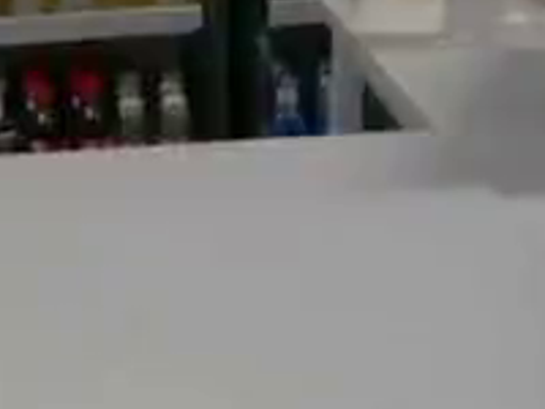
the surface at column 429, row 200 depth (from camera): 622 mm
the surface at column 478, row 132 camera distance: 742 mm
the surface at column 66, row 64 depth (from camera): 1520 mm
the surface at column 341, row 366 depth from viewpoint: 447 mm
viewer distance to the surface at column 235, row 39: 1306 mm
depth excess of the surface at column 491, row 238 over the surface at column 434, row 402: 149 mm
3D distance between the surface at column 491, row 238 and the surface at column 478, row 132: 188 mm
